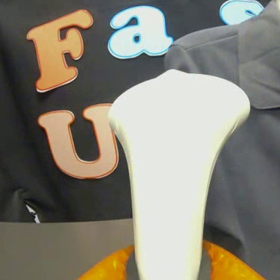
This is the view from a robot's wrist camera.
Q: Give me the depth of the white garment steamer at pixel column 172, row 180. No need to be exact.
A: approx. 5 inches
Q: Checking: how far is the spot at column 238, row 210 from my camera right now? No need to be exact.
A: approx. 10 inches
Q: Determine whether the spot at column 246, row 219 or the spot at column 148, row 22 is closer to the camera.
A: the spot at column 246, row 219
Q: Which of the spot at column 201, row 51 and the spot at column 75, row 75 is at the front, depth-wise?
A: the spot at column 201, row 51
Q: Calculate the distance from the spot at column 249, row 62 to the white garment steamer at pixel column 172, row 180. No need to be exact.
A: approx. 8 inches
